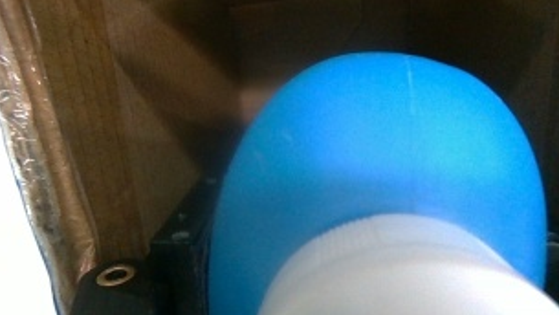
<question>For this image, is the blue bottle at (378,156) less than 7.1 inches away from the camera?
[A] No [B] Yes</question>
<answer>B</answer>
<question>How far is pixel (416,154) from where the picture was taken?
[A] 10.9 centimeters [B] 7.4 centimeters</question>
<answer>B</answer>
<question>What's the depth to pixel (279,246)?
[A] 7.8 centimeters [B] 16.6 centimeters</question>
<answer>A</answer>
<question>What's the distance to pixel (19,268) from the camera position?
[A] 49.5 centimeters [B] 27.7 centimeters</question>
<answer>B</answer>
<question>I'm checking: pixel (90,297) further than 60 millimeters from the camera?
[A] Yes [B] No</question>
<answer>A</answer>
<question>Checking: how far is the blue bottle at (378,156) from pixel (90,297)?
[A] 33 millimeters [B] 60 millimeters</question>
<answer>B</answer>
